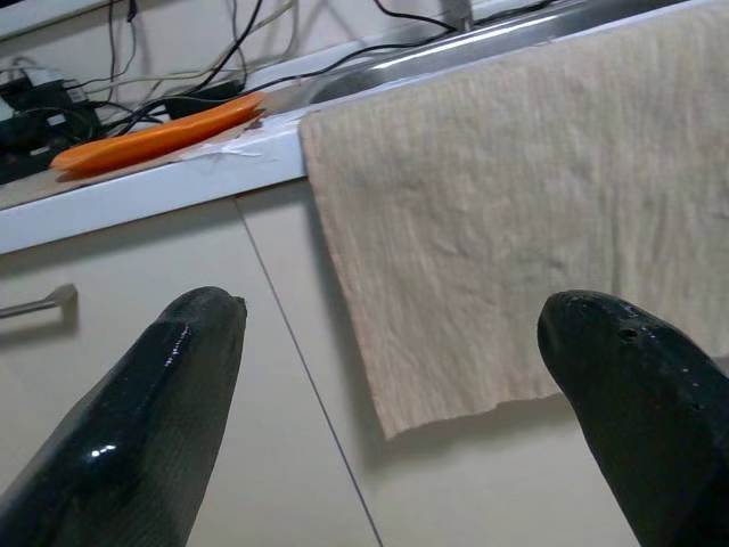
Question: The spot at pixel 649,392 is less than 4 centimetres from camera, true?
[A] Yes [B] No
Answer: B

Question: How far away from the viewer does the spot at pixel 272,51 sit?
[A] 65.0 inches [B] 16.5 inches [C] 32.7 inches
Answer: C

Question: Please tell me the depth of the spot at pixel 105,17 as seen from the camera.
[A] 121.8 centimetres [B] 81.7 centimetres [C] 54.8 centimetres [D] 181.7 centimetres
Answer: B

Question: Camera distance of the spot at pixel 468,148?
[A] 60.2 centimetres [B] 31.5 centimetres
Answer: B

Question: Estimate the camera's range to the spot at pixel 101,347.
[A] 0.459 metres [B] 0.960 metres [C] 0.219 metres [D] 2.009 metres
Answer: A

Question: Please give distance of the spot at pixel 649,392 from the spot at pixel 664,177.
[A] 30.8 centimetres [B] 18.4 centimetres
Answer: A

